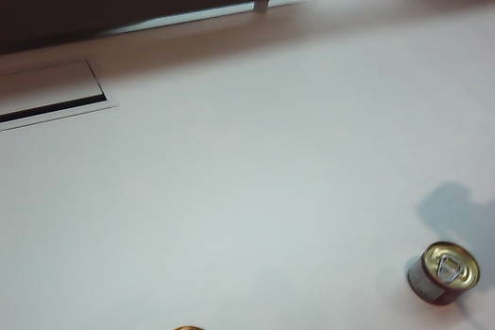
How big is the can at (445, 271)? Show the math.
Real size ≈ 6.6 cm
Endpoints: (420, 297), (467, 250)
Size in pixels = √((467 − 420)² + (297 − 250)²) = 66 px
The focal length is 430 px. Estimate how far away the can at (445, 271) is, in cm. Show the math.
Depth = focal length × real size ÷ size in pixels = 430 × 6.6 ÷ 66 = 43.0 cm
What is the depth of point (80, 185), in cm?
49.4
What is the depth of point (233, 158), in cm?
54.0
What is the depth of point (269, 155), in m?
0.549
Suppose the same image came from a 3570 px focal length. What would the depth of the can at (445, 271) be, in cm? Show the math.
Depth = focal length × real size ÷ size in pixels = 3570 × 6.6 ÷ 66 = 357.0 cm
